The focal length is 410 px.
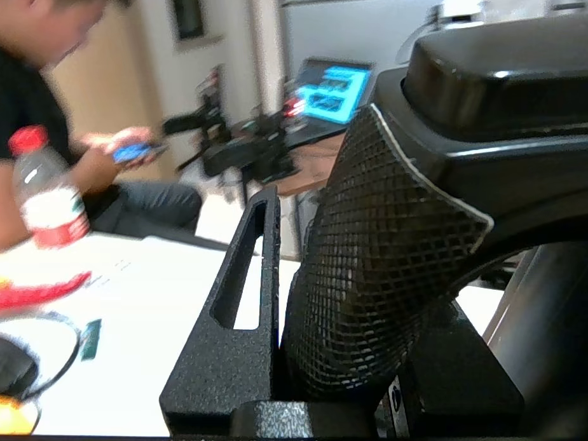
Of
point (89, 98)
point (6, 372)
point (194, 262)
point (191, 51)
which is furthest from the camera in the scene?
point (191, 51)

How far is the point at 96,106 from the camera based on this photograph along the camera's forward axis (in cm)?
216.6

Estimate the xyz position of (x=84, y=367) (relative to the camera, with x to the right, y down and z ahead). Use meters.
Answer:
(-0.220, 0.154, 0.425)

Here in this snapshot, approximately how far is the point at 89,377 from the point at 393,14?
4.340ft

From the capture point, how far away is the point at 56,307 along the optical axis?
1.691 feet

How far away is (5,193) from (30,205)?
6.88 inches

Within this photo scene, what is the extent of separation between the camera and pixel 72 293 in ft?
1.775

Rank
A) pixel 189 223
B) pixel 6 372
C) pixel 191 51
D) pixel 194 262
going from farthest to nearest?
1. pixel 191 51
2. pixel 189 223
3. pixel 194 262
4. pixel 6 372

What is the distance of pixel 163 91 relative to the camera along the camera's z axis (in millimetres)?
2773

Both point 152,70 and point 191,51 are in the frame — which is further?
point 191,51

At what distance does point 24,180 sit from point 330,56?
3.924 feet

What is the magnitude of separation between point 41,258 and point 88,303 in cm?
15.2

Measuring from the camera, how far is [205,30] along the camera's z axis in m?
3.298

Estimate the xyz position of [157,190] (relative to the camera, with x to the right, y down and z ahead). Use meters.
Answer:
(-0.418, -0.093, 1.259)

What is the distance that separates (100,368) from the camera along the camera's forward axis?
1.389 ft

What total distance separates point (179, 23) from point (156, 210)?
2246 millimetres

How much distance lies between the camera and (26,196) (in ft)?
1.607

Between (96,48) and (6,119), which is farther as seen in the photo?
(96,48)

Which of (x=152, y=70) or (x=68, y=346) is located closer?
(x=68, y=346)

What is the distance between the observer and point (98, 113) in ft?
7.146

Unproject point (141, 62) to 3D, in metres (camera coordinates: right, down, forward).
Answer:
(-0.944, -0.977, 2.530)

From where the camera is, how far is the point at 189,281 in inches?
22.03

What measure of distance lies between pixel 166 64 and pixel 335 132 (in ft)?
6.563
